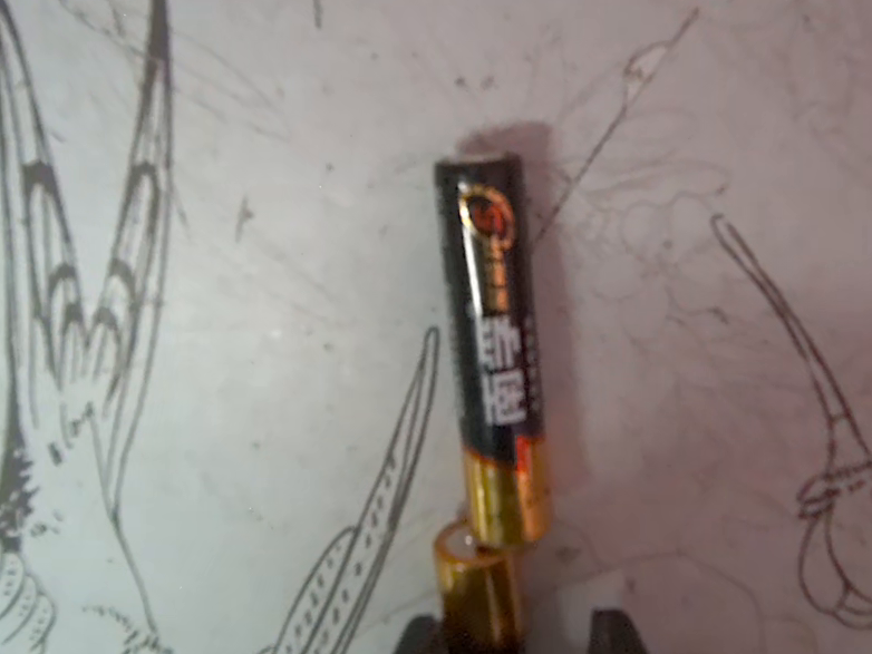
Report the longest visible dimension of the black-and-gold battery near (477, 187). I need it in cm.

around 4.3 centimeters

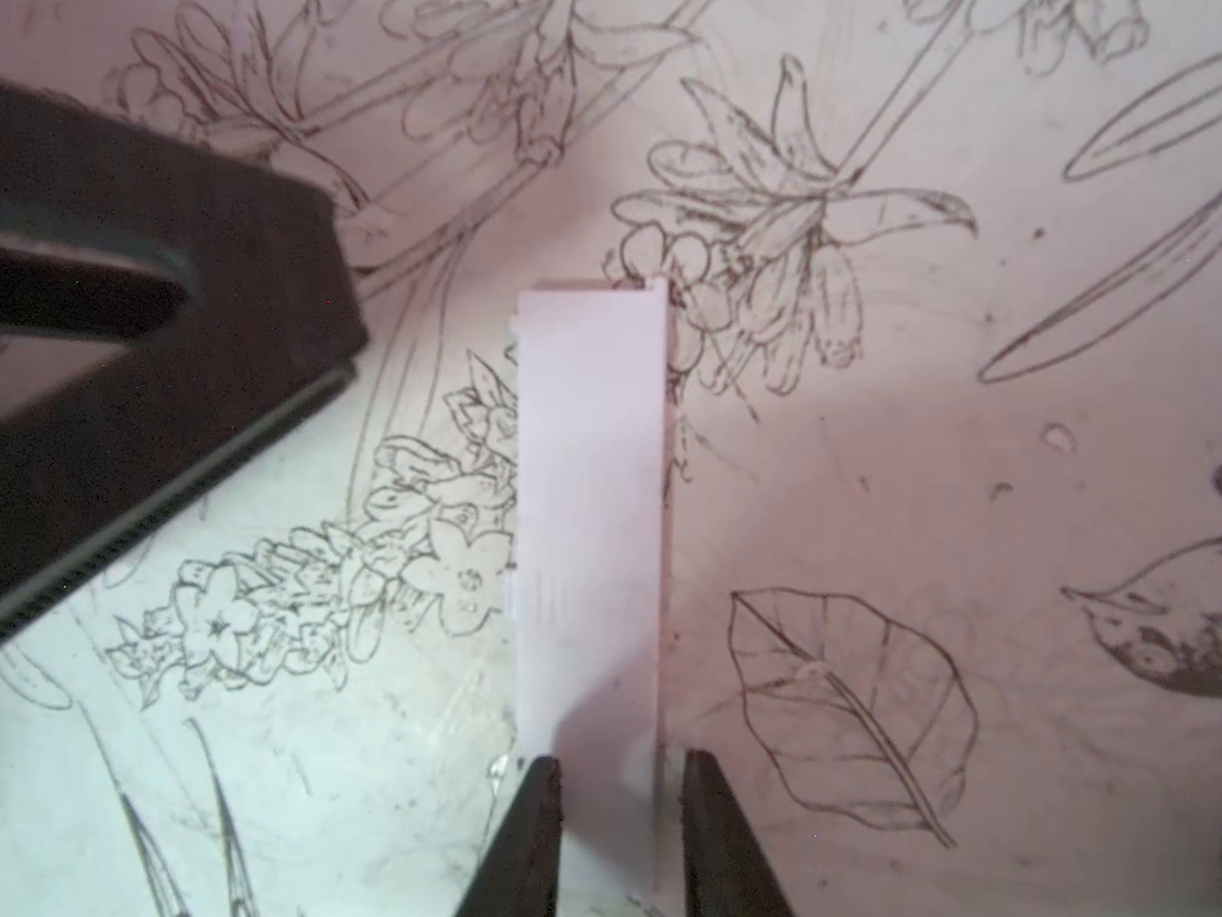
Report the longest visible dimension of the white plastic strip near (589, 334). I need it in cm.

around 9.8 centimeters

